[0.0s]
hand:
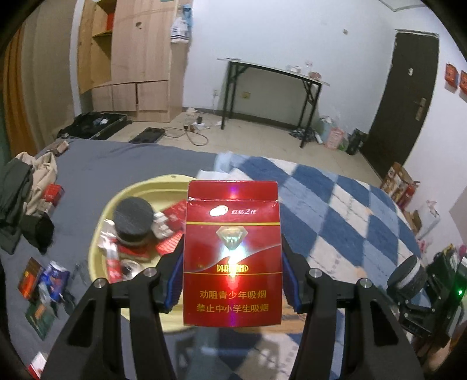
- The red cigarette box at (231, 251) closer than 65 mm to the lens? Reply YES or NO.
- NO
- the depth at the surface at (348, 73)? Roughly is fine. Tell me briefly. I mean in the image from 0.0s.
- 1448 mm, roughly.
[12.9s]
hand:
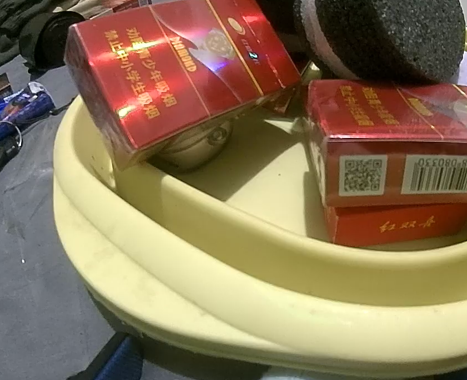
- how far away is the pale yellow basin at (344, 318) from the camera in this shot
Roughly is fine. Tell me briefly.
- About 66 mm from the camera.
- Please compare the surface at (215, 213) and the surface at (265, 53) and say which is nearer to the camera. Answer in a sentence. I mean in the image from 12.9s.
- It's the surface at (215, 213).
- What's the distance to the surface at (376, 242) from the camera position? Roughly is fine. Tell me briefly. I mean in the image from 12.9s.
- About 107 mm from the camera.
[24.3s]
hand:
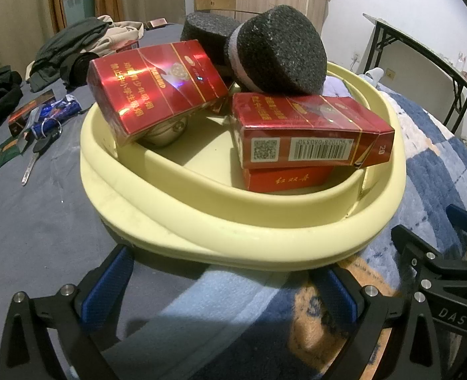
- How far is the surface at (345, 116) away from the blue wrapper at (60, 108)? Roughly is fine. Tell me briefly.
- Somewhere around 296 mm.
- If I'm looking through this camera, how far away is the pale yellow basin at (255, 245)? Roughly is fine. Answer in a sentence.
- It's about 71 mm away.
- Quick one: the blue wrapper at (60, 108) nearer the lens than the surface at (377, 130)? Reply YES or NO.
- NO
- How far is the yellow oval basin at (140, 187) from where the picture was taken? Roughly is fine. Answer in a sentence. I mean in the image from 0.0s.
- Its depth is about 333 mm.
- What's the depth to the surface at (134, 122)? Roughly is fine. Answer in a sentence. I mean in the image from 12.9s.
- The surface at (134, 122) sits about 106 mm away.
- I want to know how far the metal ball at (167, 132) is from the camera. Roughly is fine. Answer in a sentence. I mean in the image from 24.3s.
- That's 138 mm.
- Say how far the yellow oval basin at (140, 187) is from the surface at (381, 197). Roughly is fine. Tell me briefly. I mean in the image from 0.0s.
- ~696 mm
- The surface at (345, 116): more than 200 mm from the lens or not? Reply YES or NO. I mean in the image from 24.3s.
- NO
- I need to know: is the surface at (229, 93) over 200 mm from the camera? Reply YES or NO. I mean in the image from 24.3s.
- NO
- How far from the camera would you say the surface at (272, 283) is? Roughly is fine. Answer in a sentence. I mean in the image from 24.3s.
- I'd say 89 mm.
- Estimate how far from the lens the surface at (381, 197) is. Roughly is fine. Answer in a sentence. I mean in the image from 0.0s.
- The depth is 440 mm.
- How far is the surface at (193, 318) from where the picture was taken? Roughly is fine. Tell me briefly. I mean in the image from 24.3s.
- Estimated at 71 mm.
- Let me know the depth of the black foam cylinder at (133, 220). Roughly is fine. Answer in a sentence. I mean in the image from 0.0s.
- The black foam cylinder at (133, 220) sits about 229 mm away.
